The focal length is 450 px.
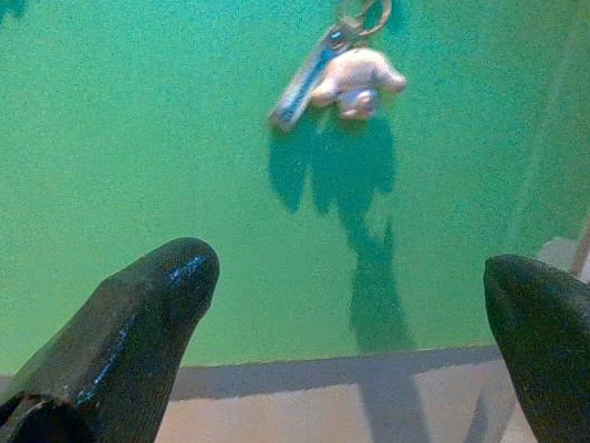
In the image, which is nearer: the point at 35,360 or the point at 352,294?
the point at 35,360

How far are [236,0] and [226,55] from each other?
2.8 centimetres

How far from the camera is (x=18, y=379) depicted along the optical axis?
0.205ft

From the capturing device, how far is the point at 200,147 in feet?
0.864

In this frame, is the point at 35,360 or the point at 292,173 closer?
the point at 35,360

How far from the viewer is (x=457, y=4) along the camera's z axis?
0.268 m

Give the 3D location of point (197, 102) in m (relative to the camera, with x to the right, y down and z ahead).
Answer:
(-0.054, -0.066, 0.253)

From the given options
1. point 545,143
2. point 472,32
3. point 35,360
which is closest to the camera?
point 35,360

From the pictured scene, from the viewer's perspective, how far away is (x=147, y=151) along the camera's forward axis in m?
0.257

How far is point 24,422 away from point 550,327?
0.080 meters

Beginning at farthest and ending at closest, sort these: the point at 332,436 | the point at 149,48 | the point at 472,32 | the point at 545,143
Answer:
1. the point at 332,436
2. the point at 545,143
3. the point at 472,32
4. the point at 149,48

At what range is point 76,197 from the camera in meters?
0.256

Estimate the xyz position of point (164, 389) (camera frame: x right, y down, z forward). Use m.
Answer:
(-0.024, 0.030, 0.082)

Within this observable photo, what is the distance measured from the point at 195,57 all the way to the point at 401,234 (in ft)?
0.593

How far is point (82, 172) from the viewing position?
0.252 metres

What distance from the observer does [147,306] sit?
7.3 cm

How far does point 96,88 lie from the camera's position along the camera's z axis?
0.238 meters

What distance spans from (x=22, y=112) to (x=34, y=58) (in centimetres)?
2.8

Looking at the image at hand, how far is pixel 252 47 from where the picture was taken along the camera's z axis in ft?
0.816

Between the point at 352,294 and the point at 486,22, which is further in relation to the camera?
the point at 352,294

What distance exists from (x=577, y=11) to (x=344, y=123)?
0.177 meters

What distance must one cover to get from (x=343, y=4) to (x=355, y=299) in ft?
0.651

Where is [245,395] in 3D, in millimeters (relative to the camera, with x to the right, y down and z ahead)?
(-39, 136, 352)
